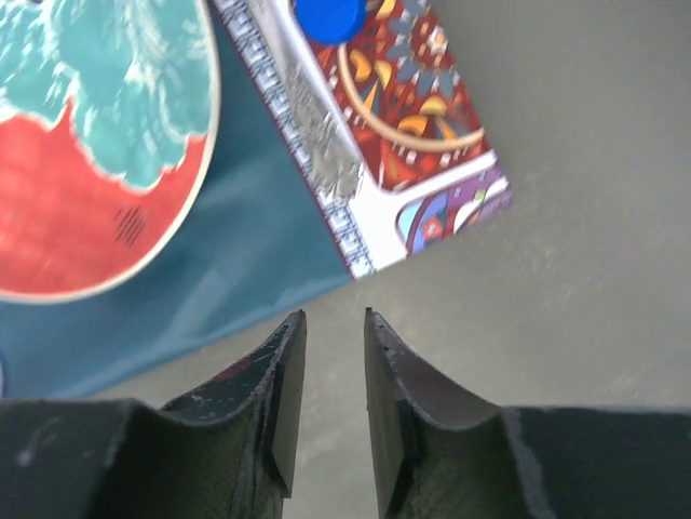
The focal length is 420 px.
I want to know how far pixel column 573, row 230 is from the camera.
8.5 in
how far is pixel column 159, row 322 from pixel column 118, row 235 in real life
2.2 in
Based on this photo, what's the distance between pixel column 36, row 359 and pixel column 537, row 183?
11.9 in
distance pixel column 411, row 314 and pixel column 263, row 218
3.7 in
